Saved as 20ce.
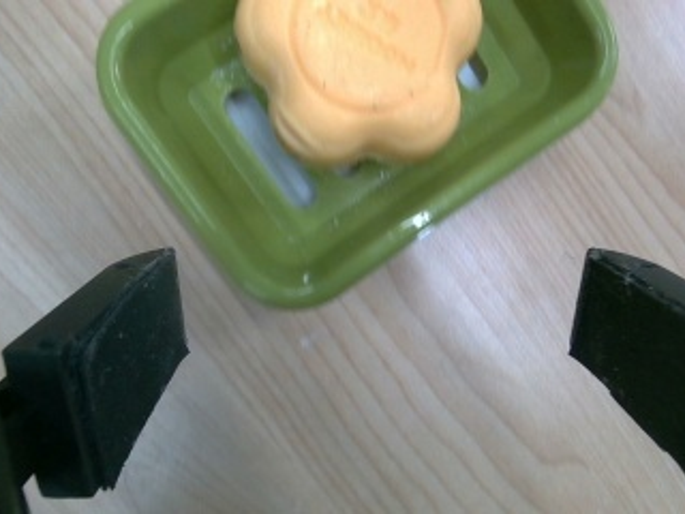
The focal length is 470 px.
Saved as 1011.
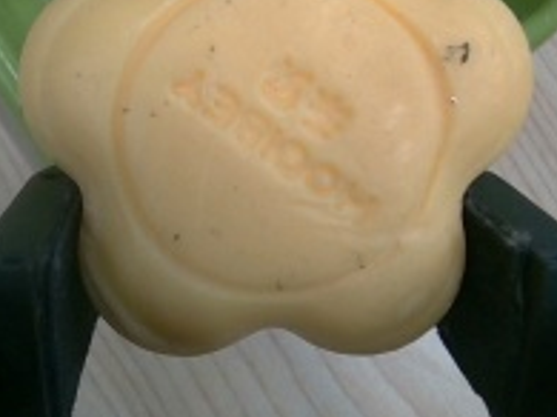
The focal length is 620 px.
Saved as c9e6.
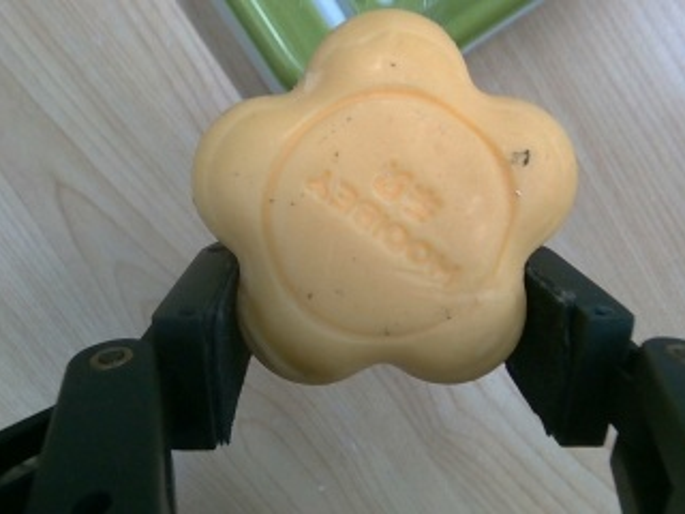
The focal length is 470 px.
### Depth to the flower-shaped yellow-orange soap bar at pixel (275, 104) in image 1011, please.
Depth: 6.5 cm.

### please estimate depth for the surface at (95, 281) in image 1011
Its depth is about 7.7 cm.

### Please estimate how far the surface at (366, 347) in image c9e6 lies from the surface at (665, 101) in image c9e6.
roughly 16.2 cm

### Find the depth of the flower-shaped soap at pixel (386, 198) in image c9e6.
About 6.7 cm.

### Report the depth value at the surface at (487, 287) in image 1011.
About 7.9 cm from the camera.

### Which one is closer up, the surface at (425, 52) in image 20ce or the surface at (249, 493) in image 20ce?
The surface at (425, 52) in image 20ce is the nearer one.

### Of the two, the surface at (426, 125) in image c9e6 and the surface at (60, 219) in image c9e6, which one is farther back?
The more distant is the surface at (60, 219) in image c9e6.

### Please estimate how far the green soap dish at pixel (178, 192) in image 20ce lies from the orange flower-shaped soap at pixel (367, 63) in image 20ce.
Somewhere around 5.5 cm.

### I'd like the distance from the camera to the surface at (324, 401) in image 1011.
About 17.5 cm from the camera.

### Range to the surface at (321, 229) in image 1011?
That's 6.8 cm.

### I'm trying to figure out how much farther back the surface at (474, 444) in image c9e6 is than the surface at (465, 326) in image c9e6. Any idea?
About 9.8 cm.

